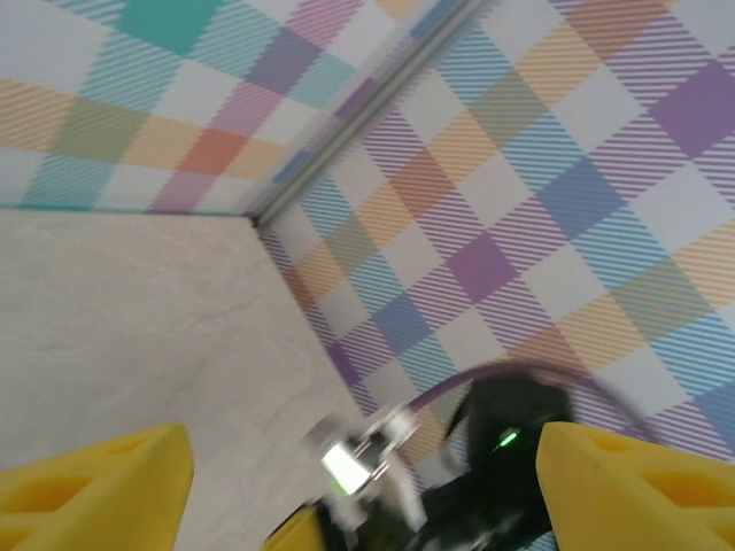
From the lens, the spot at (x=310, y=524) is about 32 centimetres away.
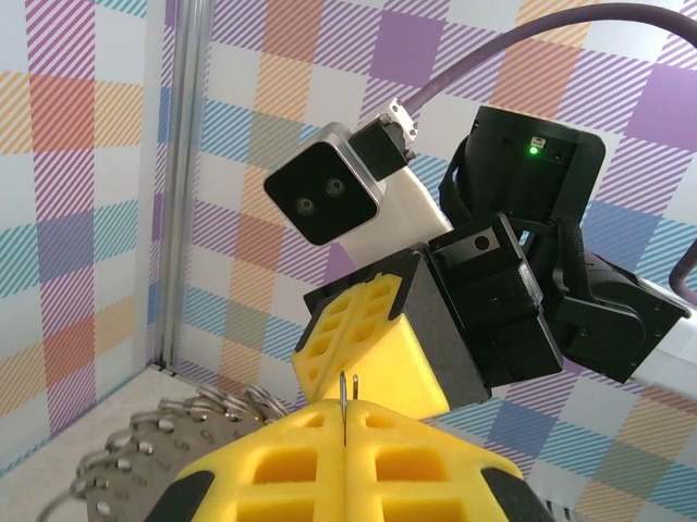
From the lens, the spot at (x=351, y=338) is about 14 centimetres away.
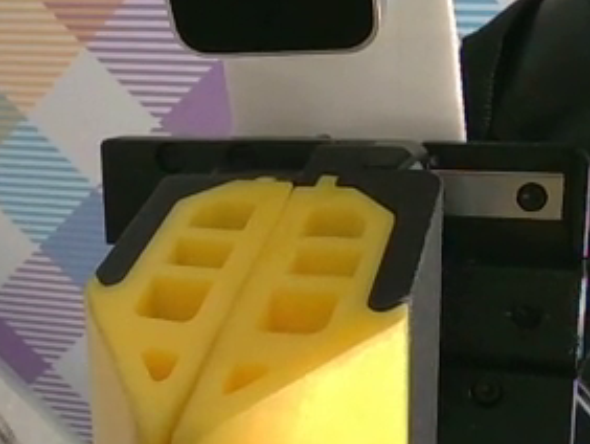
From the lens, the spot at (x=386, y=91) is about 18 centimetres away.
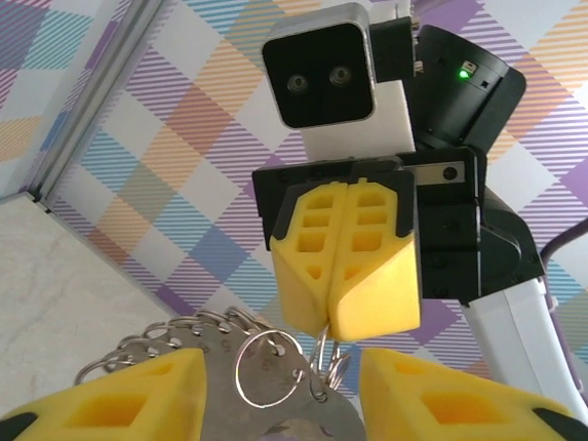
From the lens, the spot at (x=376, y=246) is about 14 centimetres away.
